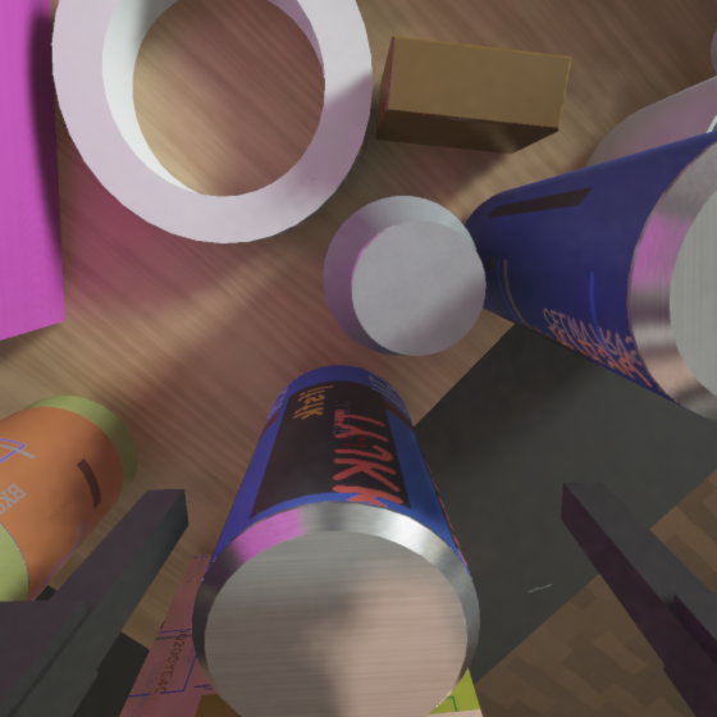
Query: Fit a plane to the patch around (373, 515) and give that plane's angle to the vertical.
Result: 45°.
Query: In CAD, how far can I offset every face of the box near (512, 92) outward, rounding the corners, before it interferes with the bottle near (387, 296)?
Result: 27 millimeters.
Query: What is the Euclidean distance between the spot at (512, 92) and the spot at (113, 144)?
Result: 136 millimeters.
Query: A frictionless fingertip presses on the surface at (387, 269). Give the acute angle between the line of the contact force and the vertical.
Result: 0°.
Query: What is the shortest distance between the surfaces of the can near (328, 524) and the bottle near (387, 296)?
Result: 23 millimeters.
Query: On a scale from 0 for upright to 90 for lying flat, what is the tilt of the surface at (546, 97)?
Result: 90°.
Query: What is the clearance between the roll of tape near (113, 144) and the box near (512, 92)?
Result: 4 millimeters.
